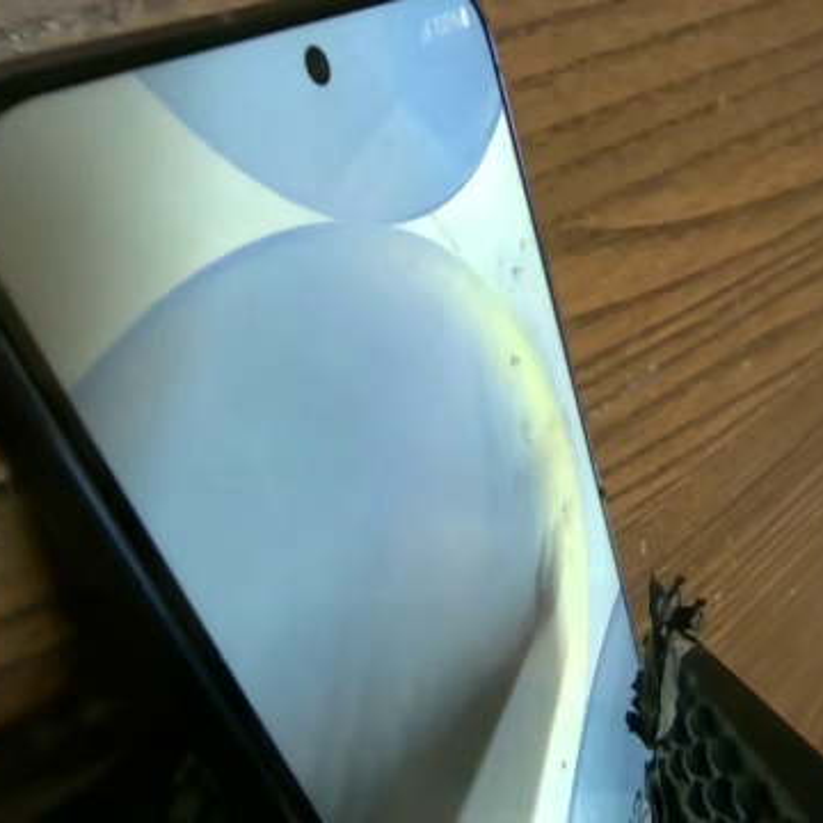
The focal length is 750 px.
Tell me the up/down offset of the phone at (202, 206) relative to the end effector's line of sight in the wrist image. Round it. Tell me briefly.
6 centimetres up in the tool frame.

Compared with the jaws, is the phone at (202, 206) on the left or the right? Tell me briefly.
Left.

